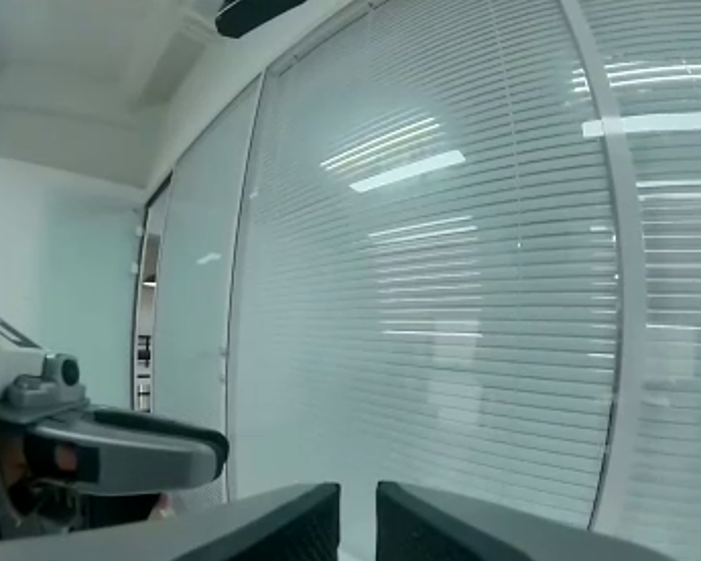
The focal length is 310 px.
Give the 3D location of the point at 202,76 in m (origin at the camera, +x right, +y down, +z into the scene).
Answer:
(-1.059, -1.497, 1.977)

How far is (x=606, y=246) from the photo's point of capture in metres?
0.374

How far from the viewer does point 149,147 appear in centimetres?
262.3

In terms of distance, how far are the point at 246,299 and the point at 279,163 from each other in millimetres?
452

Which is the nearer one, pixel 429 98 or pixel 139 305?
pixel 429 98

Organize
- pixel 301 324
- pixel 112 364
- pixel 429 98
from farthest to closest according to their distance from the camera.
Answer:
1. pixel 112 364
2. pixel 301 324
3. pixel 429 98

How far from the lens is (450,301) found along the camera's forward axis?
53.3 centimetres

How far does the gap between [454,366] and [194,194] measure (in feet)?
5.042

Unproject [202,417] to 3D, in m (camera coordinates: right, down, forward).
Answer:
(-0.608, 0.531, 1.092)

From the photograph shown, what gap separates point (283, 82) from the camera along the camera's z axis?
1102mm

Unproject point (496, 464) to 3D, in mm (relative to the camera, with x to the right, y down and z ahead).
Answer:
(243, 297, 414)

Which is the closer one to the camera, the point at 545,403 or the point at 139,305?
the point at 545,403

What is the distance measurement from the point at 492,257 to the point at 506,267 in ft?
0.102

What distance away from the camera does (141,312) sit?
238.3 centimetres

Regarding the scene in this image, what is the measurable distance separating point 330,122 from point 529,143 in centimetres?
55.7

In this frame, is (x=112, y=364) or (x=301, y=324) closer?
(x=301, y=324)

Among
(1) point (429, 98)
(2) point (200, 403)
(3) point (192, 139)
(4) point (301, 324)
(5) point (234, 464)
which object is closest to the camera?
(1) point (429, 98)

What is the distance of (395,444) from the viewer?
54.6cm

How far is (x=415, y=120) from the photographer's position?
0.656 m

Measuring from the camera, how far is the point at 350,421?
2.058 feet

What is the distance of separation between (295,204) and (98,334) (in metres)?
2.417

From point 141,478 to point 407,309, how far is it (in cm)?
52.1

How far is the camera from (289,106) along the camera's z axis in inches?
40.26
